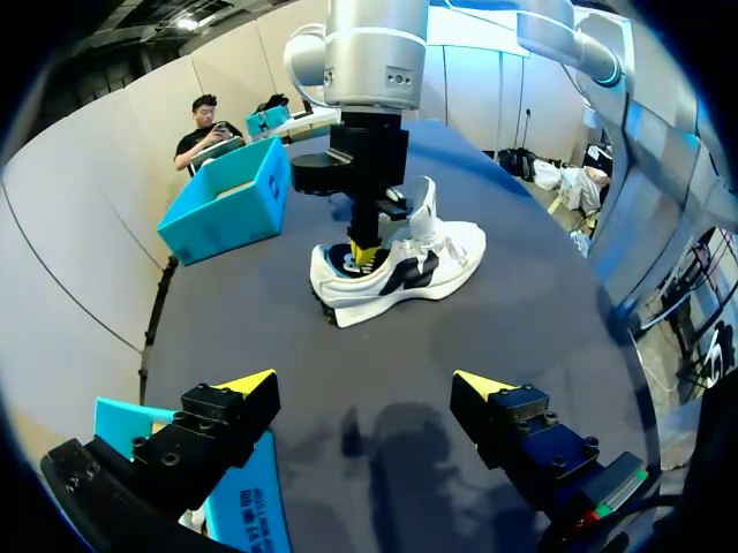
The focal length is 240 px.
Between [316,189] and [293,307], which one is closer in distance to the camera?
[316,189]

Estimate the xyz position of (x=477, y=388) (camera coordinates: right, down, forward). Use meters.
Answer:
(0.043, 0.041, 0.081)

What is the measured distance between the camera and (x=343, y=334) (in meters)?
0.354

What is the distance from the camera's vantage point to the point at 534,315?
0.320 m

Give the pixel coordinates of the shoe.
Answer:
(399, 270)

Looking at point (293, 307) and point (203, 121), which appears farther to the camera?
point (203, 121)

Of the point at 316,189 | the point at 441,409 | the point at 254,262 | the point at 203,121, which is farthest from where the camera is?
the point at 203,121

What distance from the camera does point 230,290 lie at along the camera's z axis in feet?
1.450

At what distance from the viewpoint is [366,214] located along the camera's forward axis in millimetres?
269

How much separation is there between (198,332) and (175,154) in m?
1.737

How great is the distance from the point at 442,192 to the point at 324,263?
15.05 inches

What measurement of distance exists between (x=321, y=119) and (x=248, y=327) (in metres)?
1.696

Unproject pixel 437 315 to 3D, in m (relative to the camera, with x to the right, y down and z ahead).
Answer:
(0.106, 0.049, 0.352)

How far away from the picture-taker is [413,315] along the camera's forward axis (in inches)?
14.07

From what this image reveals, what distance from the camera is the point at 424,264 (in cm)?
32.9

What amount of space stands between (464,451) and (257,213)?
0.550 meters

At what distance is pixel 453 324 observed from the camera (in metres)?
0.338

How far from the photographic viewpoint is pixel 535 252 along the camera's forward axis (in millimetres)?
393
